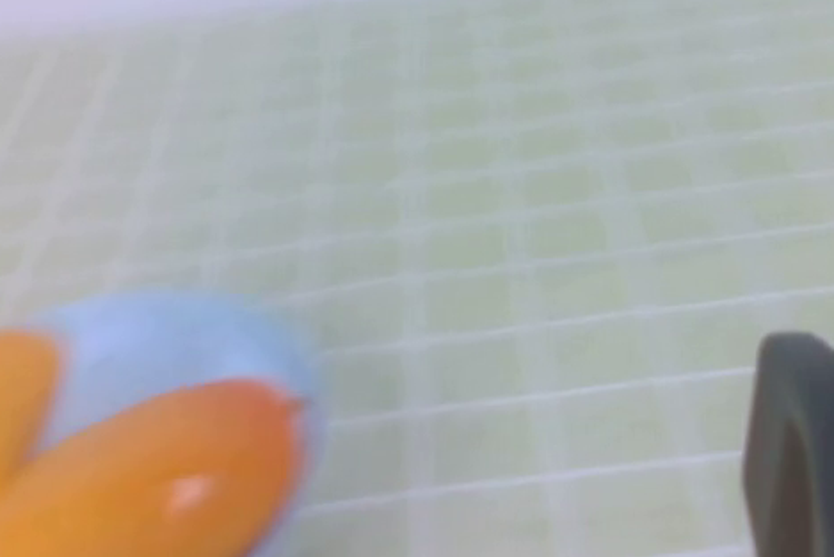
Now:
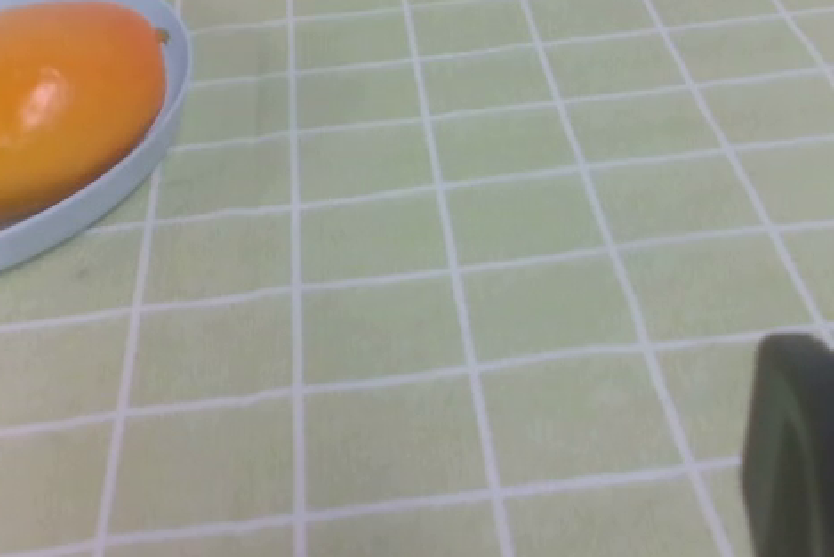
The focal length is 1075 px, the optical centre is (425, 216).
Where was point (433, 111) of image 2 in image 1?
[560, 467]
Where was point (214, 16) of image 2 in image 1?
[340, 334]
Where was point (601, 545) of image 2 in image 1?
out of view
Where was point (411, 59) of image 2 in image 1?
[535, 397]
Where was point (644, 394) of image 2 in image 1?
out of view
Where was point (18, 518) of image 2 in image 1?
out of view
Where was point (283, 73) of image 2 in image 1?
[408, 411]
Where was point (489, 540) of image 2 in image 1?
out of view
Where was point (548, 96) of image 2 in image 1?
[678, 453]
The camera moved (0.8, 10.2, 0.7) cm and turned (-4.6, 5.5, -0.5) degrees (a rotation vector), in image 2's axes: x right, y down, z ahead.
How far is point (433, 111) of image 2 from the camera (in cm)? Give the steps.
Match in image 1: (560, 467)
Lens distortion: small
Without the rotation = (560, 467) rotated by (4.6, -5.5, 0.5) degrees = (453, 377)
Parallax in y = 377 - 111 = 266 px
Pixels from centre = 377 - 216 = 161 px
Depth = (focal length * move down - pixels from centre * move ahead) / parallax = (1075 * 10.2 - 161 * 0.7) / 266 = (10965 - 112.7) / 266 = 10852.3 / 266 = 40.8 cm
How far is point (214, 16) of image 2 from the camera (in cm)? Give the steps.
Match in image 1: (340, 334)
Lens distortion: small
Without the rotation = (340, 334) rotated by (4.6, -5.5, 0.5) degrees = (235, 247)
Parallax in y = 247 - 16 = 231 px
Pixels from centre = 247 - 216 = 31 px
Depth = (focal length * move down - pixels from centre * move ahead) / parallax = (1075 * 10.2 - 31 * 0.7) / 231 = (10965 - 21.7) / 231 = 10943.3 / 231 = 47.4 cm
